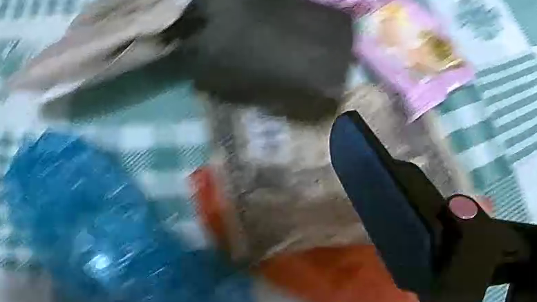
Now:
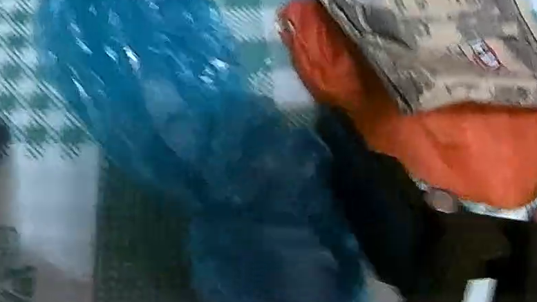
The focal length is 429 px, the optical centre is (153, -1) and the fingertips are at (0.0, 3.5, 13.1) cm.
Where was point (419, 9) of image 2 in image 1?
[318, 160]
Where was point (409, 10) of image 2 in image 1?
[307, 162]
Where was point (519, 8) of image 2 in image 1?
[431, 138]
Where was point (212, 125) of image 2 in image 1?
[121, 268]
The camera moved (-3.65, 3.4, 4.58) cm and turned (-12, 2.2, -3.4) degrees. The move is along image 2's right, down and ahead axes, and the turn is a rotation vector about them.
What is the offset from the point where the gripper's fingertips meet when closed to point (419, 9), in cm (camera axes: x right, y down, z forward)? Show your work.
In image 1: (318, 160)
Lens distortion: too large to triangulate
Depth ≈ 14.0 cm
Right of the camera ≈ 10.1 cm
Down from the camera ≈ 0.4 cm
Offset = (right, down, depth) - fingertips = (10.1, 0.4, 14.0) - (0.0, 3.5, 13.1) = (10.1, -3.1, 0.9) cm
If I closed now, would that point be between the fingertips? no
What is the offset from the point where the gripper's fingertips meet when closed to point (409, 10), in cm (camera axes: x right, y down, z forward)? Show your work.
In image 1: (307, 162)
Lens distortion: too large to triangulate
Depth ≈ 14.0 cm
Right of the camera ≈ 9.6 cm
Down from the camera ≈ 0.4 cm
Offset = (right, down, depth) - fingertips = (9.6, 0.4, 14.0) - (0.0, 3.5, 13.1) = (9.6, -3.1, 0.9) cm
If I closed now, would that point be between the fingertips? no
